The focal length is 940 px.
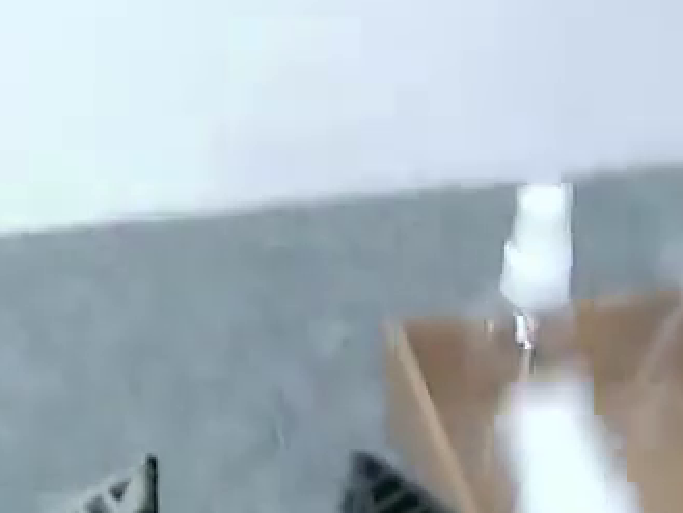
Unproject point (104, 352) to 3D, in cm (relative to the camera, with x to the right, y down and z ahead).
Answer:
(-12.7, 5.1, 49.1)

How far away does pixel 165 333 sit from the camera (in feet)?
1.639

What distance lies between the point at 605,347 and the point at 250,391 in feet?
0.587

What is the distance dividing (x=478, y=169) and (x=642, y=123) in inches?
4.50

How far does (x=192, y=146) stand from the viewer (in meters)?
0.618

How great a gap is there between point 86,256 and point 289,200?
0.424 feet

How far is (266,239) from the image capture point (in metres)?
0.553

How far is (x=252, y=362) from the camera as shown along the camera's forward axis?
0.487 metres

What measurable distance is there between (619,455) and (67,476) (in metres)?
0.261

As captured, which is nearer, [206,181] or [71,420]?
[71,420]

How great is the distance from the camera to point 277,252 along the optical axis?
21.51 inches

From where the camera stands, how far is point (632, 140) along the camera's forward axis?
2.193 feet

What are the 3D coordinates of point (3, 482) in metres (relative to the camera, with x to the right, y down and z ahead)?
(-0.161, 0.108, 0.429)

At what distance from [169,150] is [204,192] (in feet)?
0.126

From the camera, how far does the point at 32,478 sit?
43.2cm

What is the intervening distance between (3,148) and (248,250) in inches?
7.05

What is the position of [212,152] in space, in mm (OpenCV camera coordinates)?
(-86, -69, 623)

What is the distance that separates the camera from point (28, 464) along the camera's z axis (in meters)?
0.438

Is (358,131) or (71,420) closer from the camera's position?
(71,420)

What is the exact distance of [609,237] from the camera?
606 millimetres
